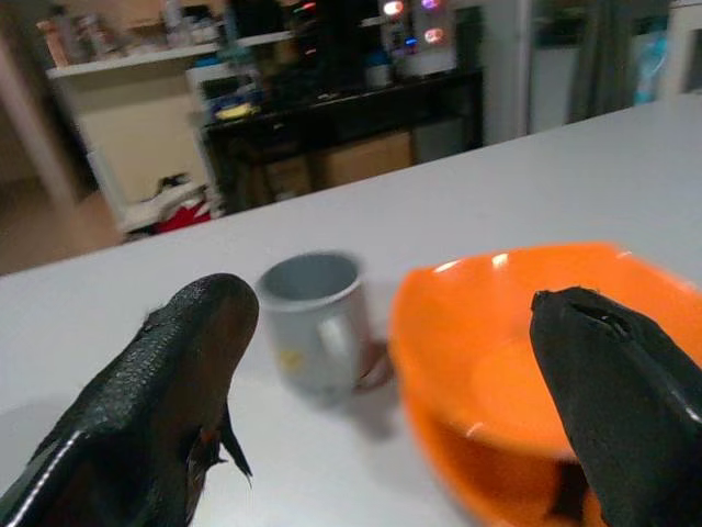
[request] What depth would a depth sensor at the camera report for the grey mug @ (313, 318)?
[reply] around 28.2 cm
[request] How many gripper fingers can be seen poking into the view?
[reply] Two
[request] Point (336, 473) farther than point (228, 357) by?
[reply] around 17.3 cm
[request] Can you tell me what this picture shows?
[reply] Two dark gripper fingers reach over a white table holding a grey mug and shiny orange bowl-like dishes, with a cluttered room behind.
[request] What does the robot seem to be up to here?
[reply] It seems to be handling the tableware, though the exact goal isn't clear.
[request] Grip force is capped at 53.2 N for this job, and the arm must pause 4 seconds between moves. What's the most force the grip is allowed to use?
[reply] The grip force is capped at 53.2 N.
